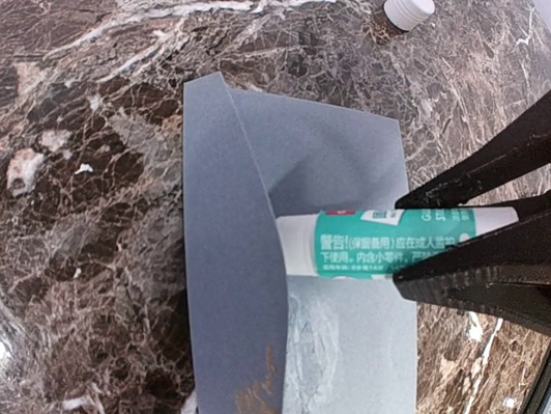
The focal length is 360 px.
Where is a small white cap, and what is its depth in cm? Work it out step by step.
Pixel: (296, 229)
Edges: (297, 216), (297, 275)
Size in the image = 275 - 216 = 59 px
Real size ≈ 2.0 cm
Depth = focal length * real size / size in the image = 360 * 2.0 / 59 = 12.2 cm
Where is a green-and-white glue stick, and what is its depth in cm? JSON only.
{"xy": [370, 243], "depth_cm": 10.6}
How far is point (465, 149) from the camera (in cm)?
19.8
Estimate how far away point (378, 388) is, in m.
0.155
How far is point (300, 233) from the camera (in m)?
0.117
